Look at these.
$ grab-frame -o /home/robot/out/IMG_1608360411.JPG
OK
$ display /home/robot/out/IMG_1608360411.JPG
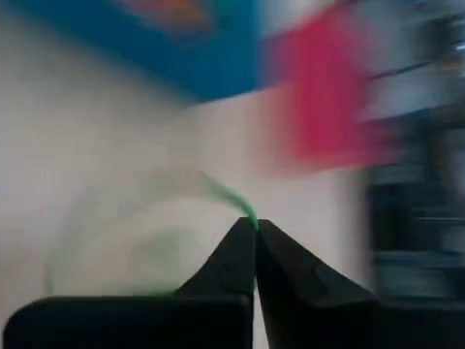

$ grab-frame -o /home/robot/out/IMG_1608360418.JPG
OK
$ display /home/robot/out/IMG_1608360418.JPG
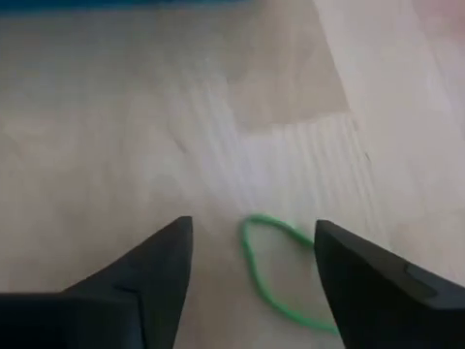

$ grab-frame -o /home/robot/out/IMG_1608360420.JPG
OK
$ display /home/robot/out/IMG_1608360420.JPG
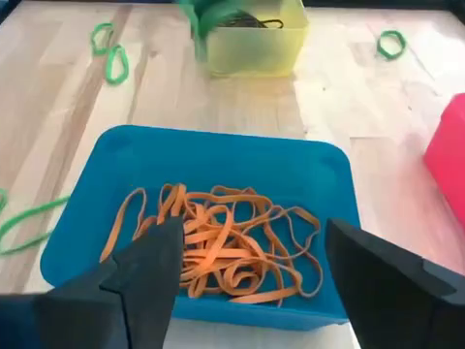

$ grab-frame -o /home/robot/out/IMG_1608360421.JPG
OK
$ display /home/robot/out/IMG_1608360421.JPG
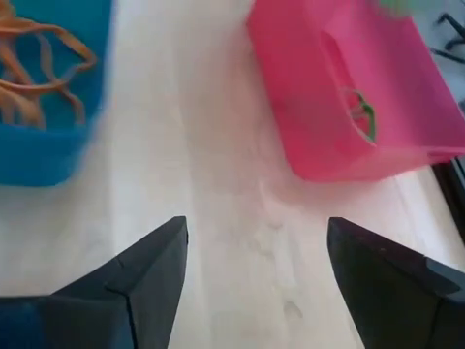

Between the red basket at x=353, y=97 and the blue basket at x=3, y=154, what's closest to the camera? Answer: blue basket
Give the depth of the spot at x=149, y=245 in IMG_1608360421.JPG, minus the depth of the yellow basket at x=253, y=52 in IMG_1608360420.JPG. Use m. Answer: -0.29
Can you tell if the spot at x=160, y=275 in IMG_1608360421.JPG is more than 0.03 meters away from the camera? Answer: Yes
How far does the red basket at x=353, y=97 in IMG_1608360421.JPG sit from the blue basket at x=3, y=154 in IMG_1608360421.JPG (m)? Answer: 0.28
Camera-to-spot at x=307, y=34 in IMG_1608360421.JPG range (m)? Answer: 0.20
